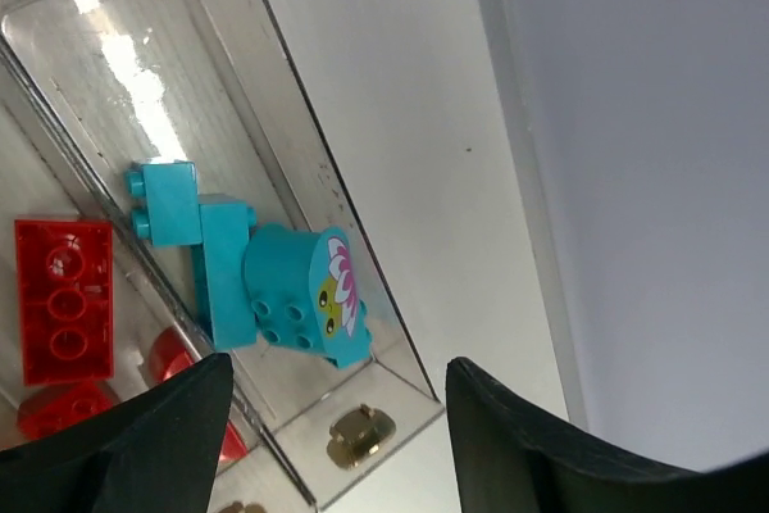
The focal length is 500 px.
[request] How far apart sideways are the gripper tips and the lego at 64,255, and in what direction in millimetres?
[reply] 103 millimetres left
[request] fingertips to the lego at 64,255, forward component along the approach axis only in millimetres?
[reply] about 51 millimetres
